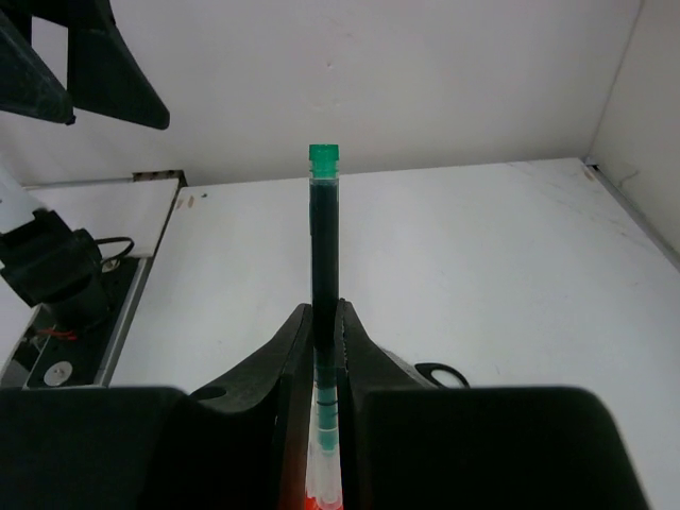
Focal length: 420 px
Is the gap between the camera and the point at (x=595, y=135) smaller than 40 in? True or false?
true

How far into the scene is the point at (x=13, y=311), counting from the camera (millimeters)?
537 mm

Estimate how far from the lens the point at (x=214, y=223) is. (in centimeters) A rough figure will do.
64 cm

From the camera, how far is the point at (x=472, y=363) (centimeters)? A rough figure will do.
45 cm

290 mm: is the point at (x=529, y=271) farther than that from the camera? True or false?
true

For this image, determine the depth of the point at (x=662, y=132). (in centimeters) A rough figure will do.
58 cm

